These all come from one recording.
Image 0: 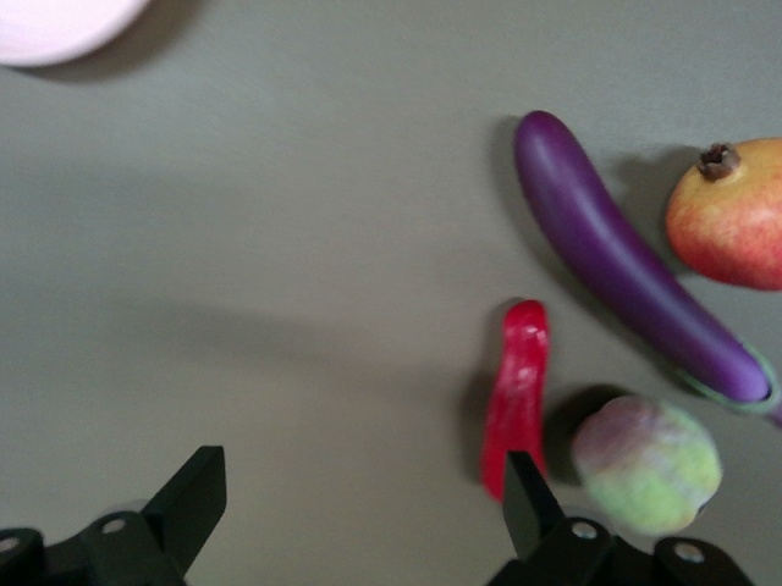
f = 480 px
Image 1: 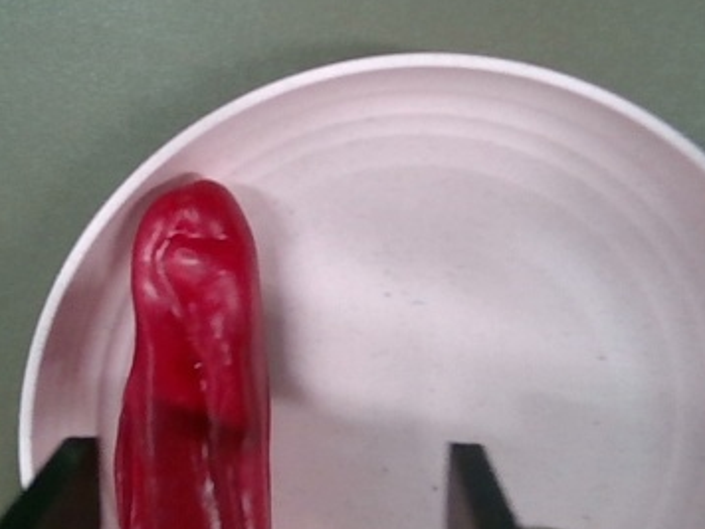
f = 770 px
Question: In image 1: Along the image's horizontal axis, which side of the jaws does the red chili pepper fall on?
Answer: Left

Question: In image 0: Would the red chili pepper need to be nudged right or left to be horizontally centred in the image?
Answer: Left

